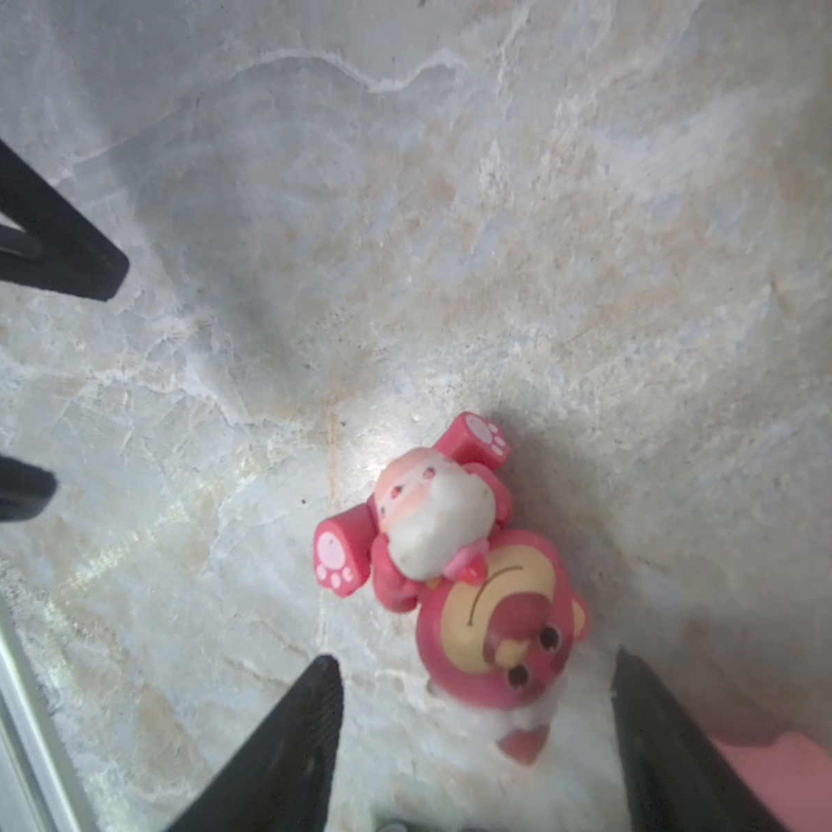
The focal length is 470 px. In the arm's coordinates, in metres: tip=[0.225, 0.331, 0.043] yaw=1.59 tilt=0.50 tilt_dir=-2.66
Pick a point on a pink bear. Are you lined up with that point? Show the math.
Pink bear: at (462, 570)
Going straight down, the gripper lands at: (473, 681)
Offset right in the image ≈ -0.001 m
Offset up in the image ≈ 0.024 m
Image right, in the arm's axes = (cos(yaw), sin(yaw)) = (cos(1.59), sin(1.59)) = (-0.019, 1.000)
Image up, in the arm's axes = (-sin(yaw), cos(yaw)) = (-1.000, -0.019)
Move = offset right × image right + offset up × image up = -0.001 × (-0.019, 1.000) + 0.024 × (-1.000, -0.019) = (-0.024, -0.001) m
New position = tip + move = (0.225, 0.331) + (-0.024, -0.001) = (0.201, 0.330) m
Distance to move = √((-0.024)² + (-0.001)²) = 0.024 m
Lined up (within 0.02 m)? 0.024 ≥ 0.02, so no
